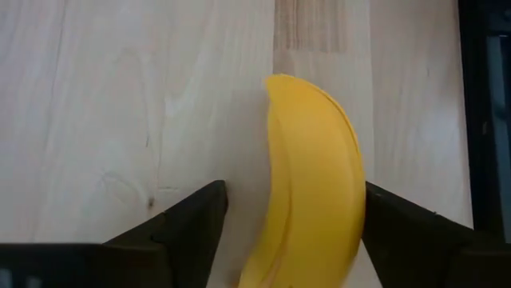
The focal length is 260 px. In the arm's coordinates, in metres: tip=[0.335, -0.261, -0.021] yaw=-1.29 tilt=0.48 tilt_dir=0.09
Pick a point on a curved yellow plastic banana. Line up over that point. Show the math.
Curved yellow plastic banana: pixel (310, 184)
Going straight down, the gripper lands at: (281, 191)
Error right in the image ≈ 0.006 m
Error up in the image ≈ 0.003 m
Image right, in the arm's axes = (cos(yaw), sin(yaw)) = (cos(-1.29), sin(-1.29)) = (0.277, -0.961)
Image up, in the arm's axes = (-sin(yaw), cos(yaw)) = (0.961, 0.277)
Move = error right * image right + error up * image up = 0.006 * (0.277, -0.961) + 0.003 * (0.961, 0.277) = (0.005, -0.005) m
Goal = tip + move = (0.335, -0.261) + (0.005, -0.005) = (0.340, -0.266) m
Length of the move = sqrt(0.005^2 + (-0.005)^2) = 0.007 m
Lined up already (within 0.02 m)? 0.007 < 0.02, so yes
